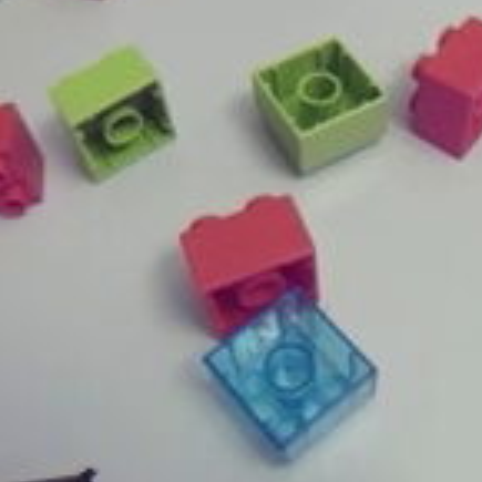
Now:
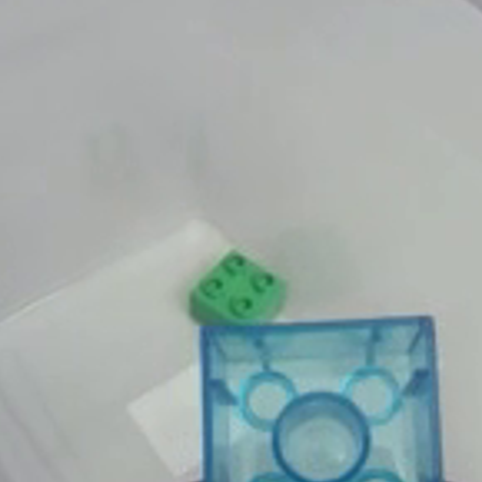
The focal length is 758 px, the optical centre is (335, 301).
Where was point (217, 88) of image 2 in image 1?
out of view
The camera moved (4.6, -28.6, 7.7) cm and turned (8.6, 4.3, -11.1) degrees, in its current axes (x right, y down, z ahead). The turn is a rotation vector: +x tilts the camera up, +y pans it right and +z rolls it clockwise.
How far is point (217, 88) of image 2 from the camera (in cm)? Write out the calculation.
Match in image 1: out of view, so can't triangulate
Estimated depth ≈ 30.0 cm
